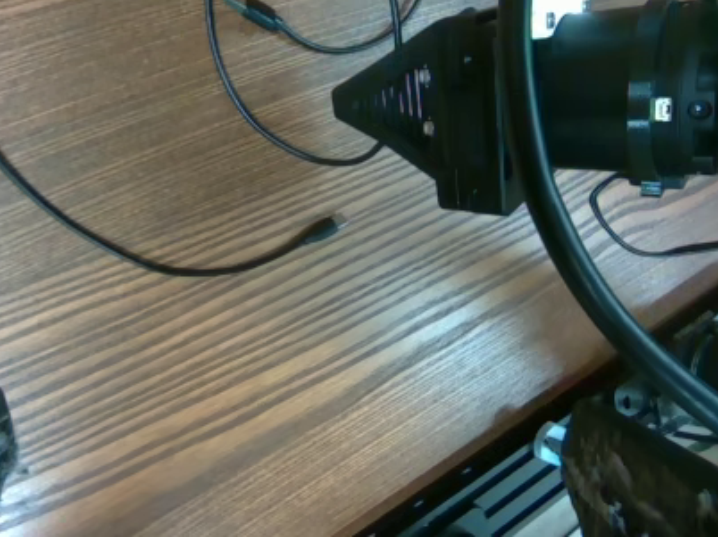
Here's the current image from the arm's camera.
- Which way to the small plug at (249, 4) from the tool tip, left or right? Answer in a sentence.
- I'm going with left.
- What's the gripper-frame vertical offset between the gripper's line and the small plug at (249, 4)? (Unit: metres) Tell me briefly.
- Just 0.039 meters up.
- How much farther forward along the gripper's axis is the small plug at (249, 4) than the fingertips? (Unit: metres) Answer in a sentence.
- The small plug at (249, 4) is 0.250 meters ahead.
